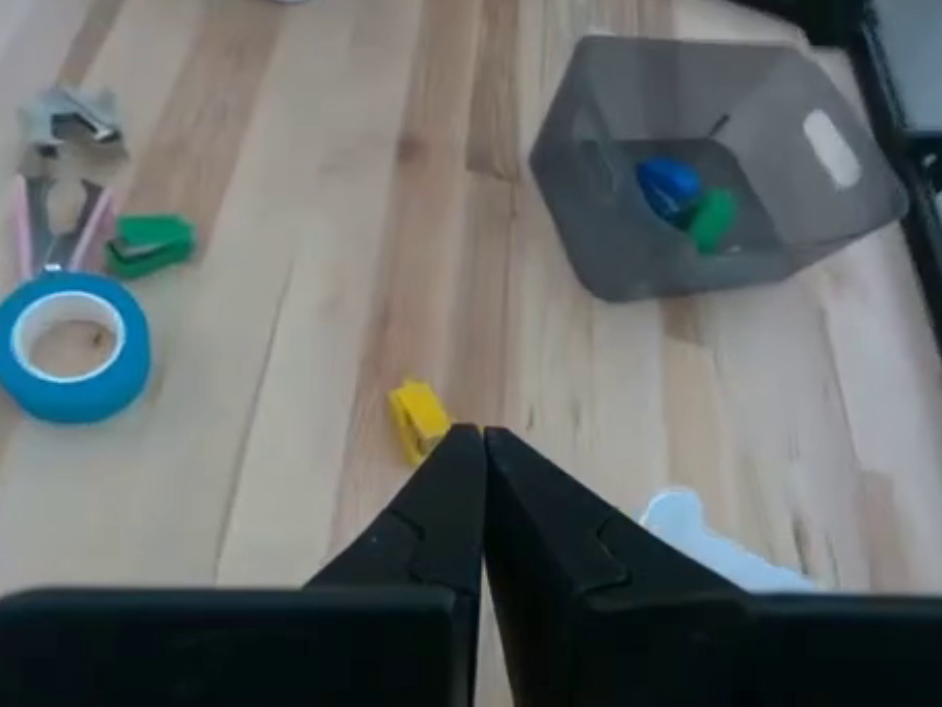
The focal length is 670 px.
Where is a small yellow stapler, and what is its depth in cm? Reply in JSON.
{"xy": [414, 404], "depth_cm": 31.9}
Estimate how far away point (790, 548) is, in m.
0.361
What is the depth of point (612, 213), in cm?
35.8
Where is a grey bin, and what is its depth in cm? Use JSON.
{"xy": [736, 108], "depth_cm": 47.4}
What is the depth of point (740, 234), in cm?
45.9
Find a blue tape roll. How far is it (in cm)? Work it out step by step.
Pixel: (60, 296)
Edge pixels: (68, 273), (68, 422)
Span in pixels = 422 - 273 = 149 px
True span ~ 6.5 cm
Depth = focal length * true span / span in pixels = 670 * 6.5 / 149 = 29.2 cm
